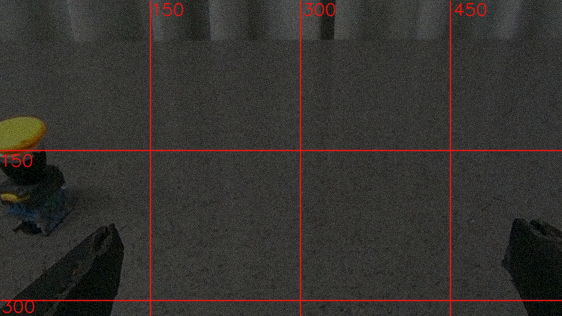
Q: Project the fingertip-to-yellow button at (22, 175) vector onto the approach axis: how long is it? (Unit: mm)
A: 180 millimeters
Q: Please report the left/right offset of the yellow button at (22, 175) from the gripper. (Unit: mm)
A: 166 millimeters left
